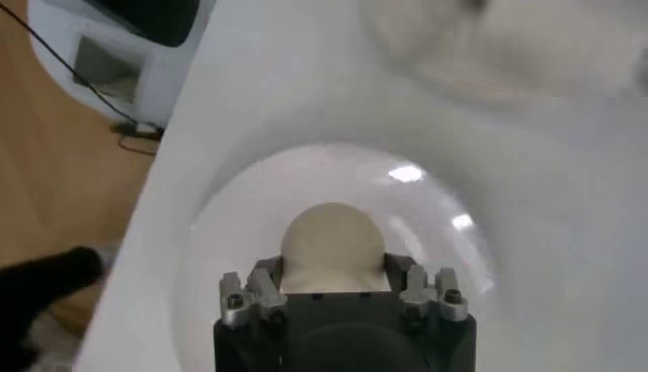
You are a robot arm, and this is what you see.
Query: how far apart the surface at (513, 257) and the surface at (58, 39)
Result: 109.4 cm
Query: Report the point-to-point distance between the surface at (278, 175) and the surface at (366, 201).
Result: 9.0 cm
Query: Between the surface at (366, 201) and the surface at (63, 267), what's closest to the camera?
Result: the surface at (366, 201)
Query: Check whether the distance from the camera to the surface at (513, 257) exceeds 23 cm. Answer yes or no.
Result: yes
